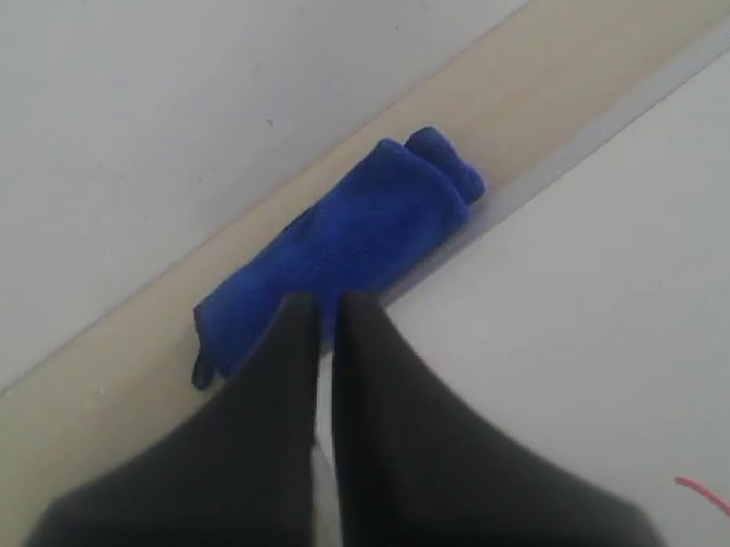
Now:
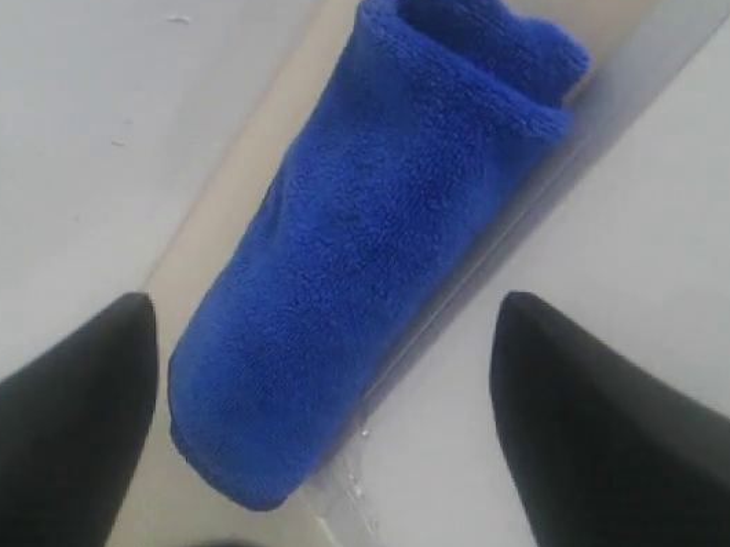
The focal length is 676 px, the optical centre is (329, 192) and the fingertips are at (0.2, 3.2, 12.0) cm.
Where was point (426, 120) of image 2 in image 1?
[415, 191]
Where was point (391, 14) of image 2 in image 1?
[401, 146]
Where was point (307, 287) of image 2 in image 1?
[329, 258]
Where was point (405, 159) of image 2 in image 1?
[400, 206]
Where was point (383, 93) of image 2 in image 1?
[392, 177]
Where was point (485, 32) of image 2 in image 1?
[447, 162]
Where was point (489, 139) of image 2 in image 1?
[441, 206]
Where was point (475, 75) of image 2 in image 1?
[442, 176]
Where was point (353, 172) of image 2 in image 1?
[367, 210]
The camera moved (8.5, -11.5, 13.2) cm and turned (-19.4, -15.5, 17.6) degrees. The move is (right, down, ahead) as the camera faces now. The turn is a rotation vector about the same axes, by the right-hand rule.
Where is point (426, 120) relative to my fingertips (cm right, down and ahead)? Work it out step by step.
Match in image 1: (415, 191)
Lens distortion: small
With the camera's turn undone = (415, 191) rotated by (19.4, 15.5, -17.6) degrees = (581, -116)
Shift in y = -116 − 120 = -236 px
Pixels from centre = -116 − 192 = -308 px
Depth = (focal length × move down − pixels from centre × move ahead) / shift = (676 × (-11.5) − (-308) × 13.2) / (-236) = (-7774 − (-4065.6)) / (-236) = -3708.4 / (-236) = 15.7 cm
Right of the camera = (x − centre x) × depth / focal length = (426 − 329) × 15.7 / 676 = 2.3 cm
Down from the camera = (y − centre y) × depth / focal length = (120 − 192) × 15.7 / 676 = -1.7 cm
Offset = (right, down, depth) − fingertips = (2.3, -1.7, 15.7) − (0.2, 3.2, 12.0) = (2.1, -4.9, 3.7) cm
Between the fingers? no
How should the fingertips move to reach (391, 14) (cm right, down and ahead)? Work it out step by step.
Match in image 1: (401, 146)
Lens distortion: small
With the camera's turn undone = (401, 146) rotated by (19.4, 15.5, -17.6) degrees = (552, -164)
Shift in y = -164 − 14 = -178 px
Pixels from centre = -164 − 192 = -356 px
Depth = (focal length × move down − pixels from centre × move ahead) / shift = (676 × (-11.5) − (-356) × 13.2) / (-178) = (-7774 − (-4699.2)) / (-178) = -3074.8 / (-178) = 17.3 cm
Right of the camera = (x − centre x) × depth / focal length = (391 − 329) × 17.3 / 676 = 1.6 cm
Down from the camera = (y − centre y) × depth / focal length = (14 − 192) × 17.3 / 676 = -4.6 cm
Offset = (right, down, depth) − fingertips = (1.6, -4.6, 17.3) − (0.2, 3.2, 12.0) = (1.4, -7.8, 5.3) cm
Between the fingers? no
